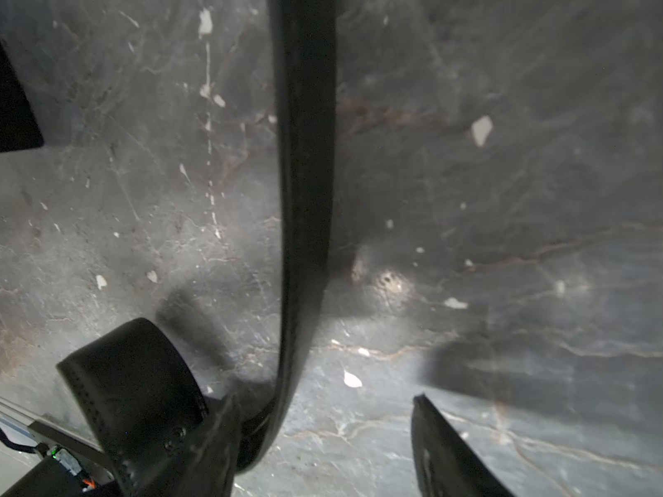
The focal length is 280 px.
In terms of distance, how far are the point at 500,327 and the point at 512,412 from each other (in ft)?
0.105

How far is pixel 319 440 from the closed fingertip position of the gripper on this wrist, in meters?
0.064

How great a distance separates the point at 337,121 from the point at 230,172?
0.045 metres

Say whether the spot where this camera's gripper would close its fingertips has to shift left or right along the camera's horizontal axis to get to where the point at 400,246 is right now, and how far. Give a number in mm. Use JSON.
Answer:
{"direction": "right", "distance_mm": 21}

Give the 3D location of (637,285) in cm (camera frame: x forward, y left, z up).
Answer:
(6.9, -7.5, -0.8)

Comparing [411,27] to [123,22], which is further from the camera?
[123,22]

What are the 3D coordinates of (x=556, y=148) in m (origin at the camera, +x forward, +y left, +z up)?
(0.065, -0.052, 0.022)

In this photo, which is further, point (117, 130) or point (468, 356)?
point (117, 130)

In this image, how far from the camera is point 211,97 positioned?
94mm

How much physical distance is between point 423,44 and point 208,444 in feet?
0.343

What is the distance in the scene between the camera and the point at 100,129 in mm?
120

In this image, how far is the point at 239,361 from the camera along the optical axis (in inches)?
5.70

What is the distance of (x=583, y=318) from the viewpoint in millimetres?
76

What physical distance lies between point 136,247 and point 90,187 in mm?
35

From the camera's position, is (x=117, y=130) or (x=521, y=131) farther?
(x=117, y=130)

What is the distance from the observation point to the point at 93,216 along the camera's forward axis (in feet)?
0.481

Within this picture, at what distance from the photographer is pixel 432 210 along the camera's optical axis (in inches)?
3.16

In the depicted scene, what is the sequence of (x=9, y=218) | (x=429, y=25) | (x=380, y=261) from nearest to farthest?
(x=429, y=25) < (x=380, y=261) < (x=9, y=218)

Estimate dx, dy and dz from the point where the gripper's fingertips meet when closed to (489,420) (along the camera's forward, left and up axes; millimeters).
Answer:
(5, -56, -7)

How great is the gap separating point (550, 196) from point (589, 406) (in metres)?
0.063

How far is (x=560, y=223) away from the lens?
7.0 centimetres

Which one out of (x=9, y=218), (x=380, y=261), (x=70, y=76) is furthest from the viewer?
(x=9, y=218)

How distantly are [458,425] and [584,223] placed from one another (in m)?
0.079

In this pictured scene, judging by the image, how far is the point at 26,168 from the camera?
0.506ft

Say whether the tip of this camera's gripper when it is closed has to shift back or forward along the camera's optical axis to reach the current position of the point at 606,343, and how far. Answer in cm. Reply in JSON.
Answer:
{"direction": "back", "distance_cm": 1.9}

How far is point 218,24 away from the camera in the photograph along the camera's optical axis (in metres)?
0.084

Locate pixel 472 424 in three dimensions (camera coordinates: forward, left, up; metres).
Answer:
(0.103, -0.052, -0.061)
